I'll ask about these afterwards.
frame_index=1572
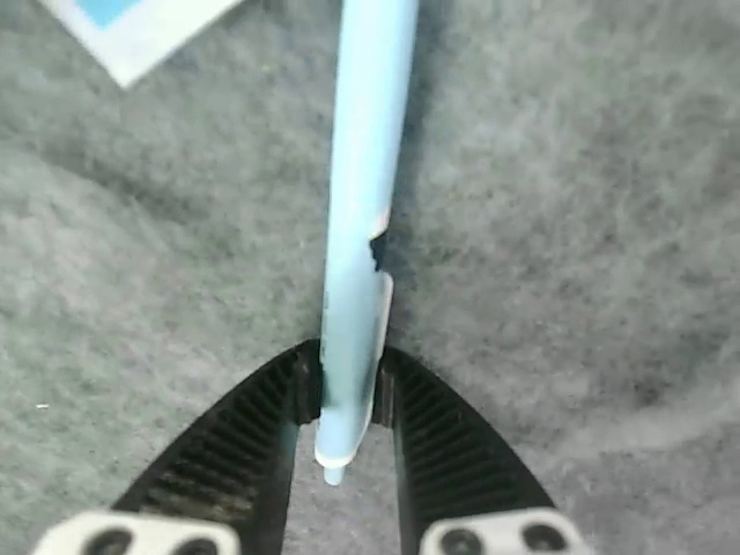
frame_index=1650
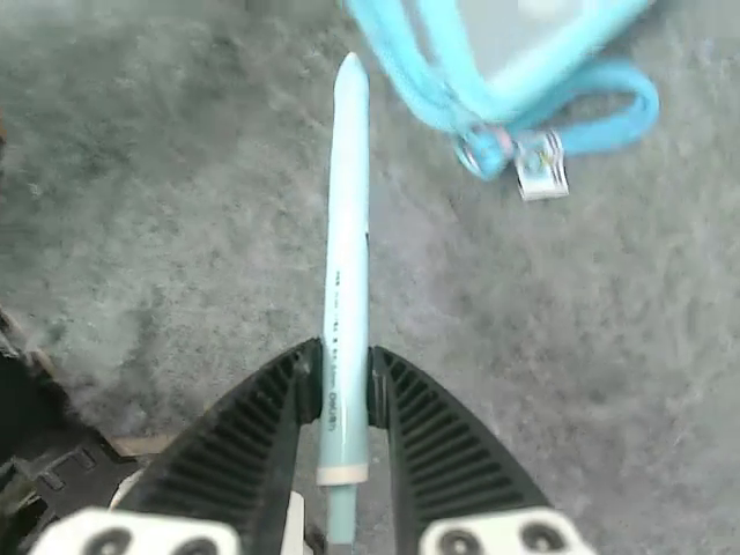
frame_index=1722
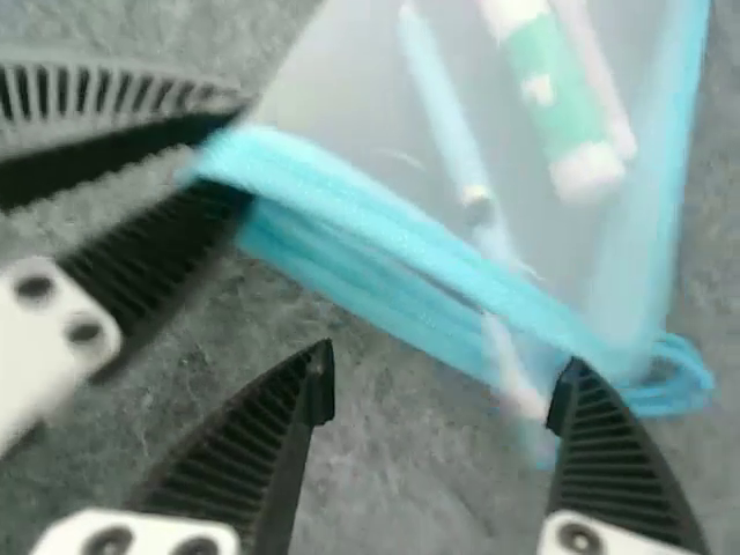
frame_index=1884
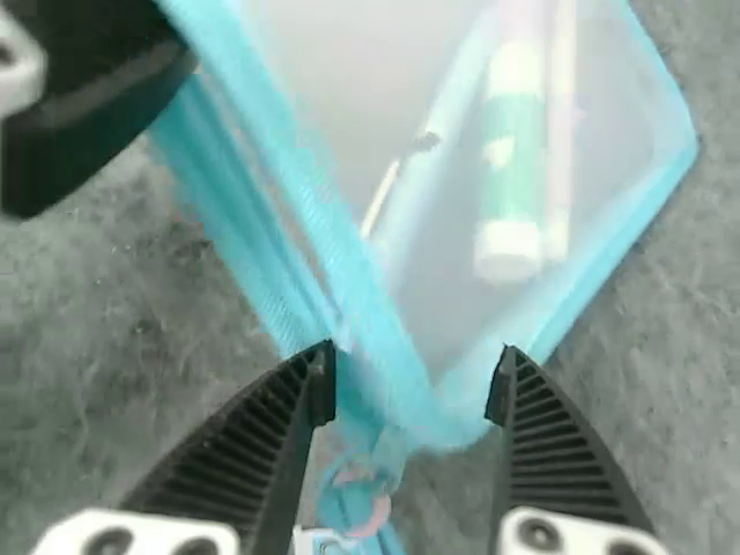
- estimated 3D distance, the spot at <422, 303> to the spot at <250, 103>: 116 mm
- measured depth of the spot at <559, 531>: 73 mm
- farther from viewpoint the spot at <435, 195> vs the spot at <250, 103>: The spot at <435, 195>
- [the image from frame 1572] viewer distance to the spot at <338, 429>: 121 mm
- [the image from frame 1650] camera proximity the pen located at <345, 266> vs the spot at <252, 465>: The spot at <252, 465>
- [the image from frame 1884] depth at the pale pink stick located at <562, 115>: 234 mm
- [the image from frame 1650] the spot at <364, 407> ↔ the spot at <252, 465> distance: 42 mm
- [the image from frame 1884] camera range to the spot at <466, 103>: 208 mm
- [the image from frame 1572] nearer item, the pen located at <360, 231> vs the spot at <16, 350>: The pen located at <360, 231>
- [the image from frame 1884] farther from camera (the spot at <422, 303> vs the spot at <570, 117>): The spot at <570, 117>
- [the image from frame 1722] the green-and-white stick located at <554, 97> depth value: 216 mm
